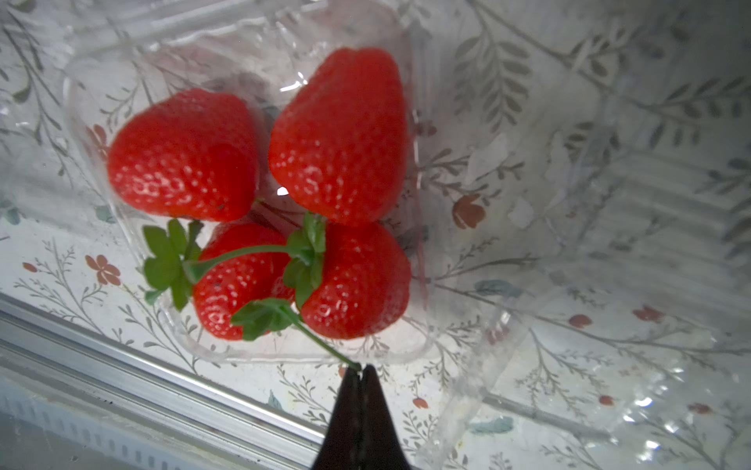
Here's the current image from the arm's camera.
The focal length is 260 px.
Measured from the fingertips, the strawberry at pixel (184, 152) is 9 centimetres away.
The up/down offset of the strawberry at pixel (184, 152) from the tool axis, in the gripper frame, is 7 centimetres up.
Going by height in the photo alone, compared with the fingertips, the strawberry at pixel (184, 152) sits higher.
